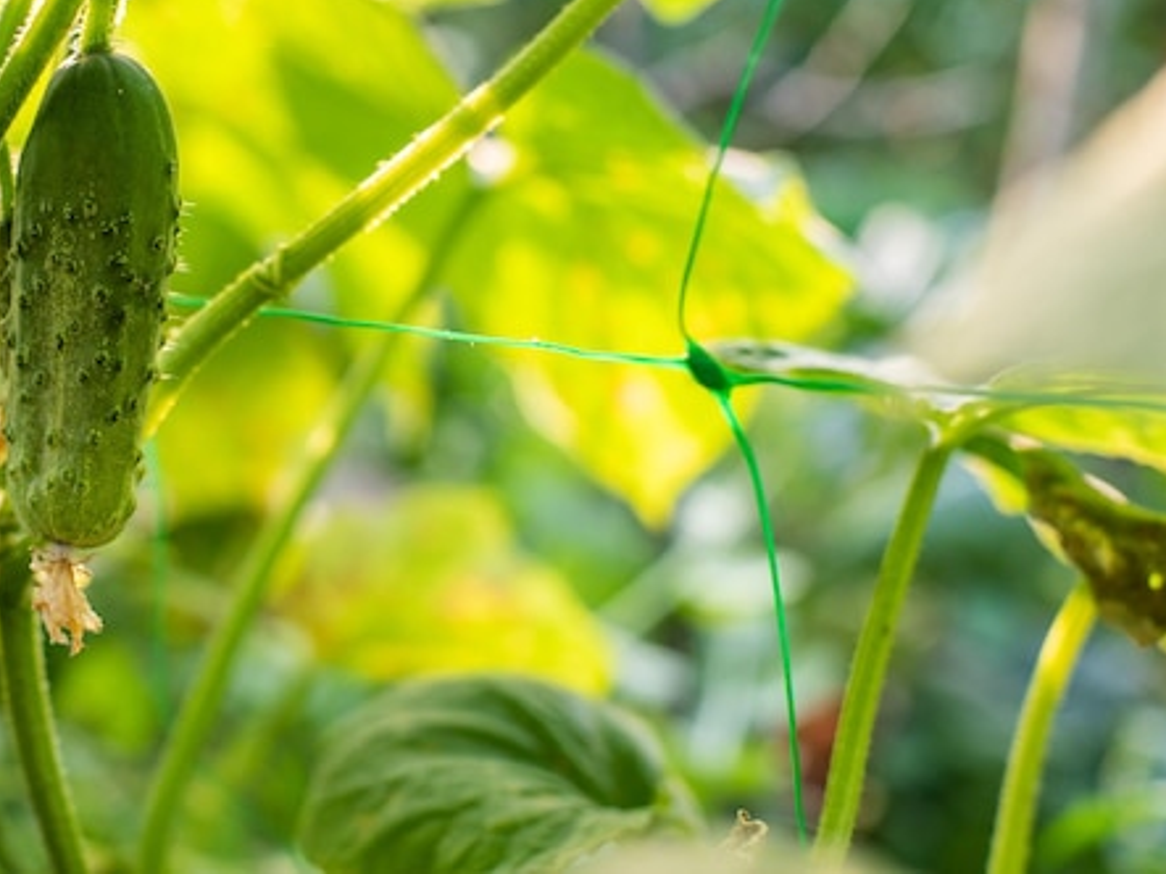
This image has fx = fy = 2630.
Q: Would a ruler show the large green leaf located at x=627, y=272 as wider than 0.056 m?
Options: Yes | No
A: Yes
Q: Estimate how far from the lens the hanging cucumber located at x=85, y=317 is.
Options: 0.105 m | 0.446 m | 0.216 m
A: 0.446 m
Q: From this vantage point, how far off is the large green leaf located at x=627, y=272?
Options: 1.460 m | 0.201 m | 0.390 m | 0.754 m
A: 0.754 m
